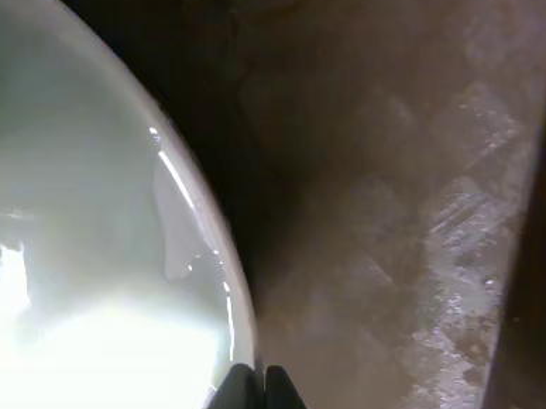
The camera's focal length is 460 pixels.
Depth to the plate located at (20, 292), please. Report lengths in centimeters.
12.1 cm
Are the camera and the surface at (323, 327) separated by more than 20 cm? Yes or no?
no
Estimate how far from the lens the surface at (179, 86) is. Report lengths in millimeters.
102 mm
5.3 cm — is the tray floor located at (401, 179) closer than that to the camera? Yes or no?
no
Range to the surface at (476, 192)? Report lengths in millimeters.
96 mm
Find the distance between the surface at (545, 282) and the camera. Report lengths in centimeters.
9.7 cm
